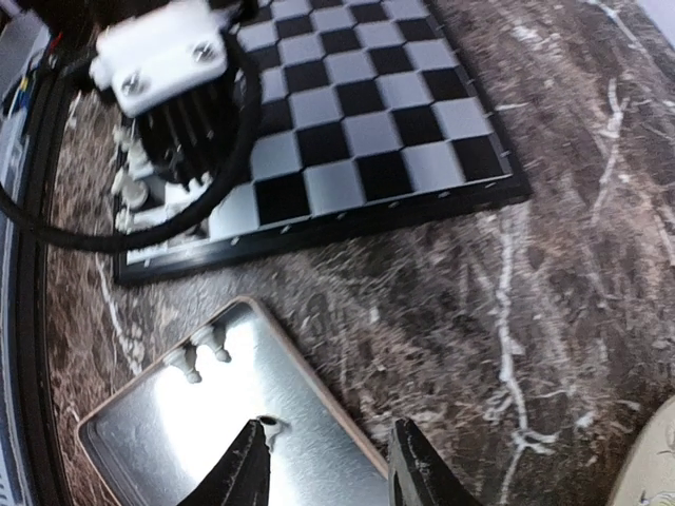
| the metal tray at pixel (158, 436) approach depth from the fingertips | 65 mm |
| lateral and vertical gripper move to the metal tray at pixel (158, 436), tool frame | left by 111 mm, down by 106 mm |
